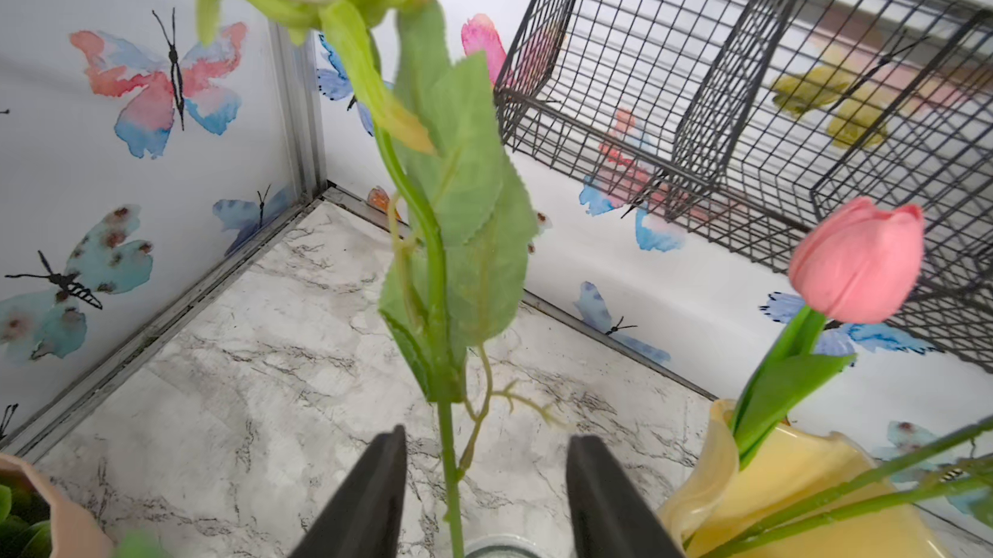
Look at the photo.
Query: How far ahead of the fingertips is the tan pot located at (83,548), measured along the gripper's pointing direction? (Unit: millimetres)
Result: 60 mm
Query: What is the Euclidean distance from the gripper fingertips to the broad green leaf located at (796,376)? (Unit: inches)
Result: 6.1 in
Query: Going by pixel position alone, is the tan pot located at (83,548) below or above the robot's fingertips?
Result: Below
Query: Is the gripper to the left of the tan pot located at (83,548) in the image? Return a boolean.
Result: False
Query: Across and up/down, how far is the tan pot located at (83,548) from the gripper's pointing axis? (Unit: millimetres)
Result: 222 mm left, 161 mm down
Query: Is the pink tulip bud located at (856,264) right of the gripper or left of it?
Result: Right
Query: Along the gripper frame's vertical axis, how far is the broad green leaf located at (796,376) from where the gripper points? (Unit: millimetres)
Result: 44 mm down
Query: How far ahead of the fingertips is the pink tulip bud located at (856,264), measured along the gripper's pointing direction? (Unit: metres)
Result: 0.056 m
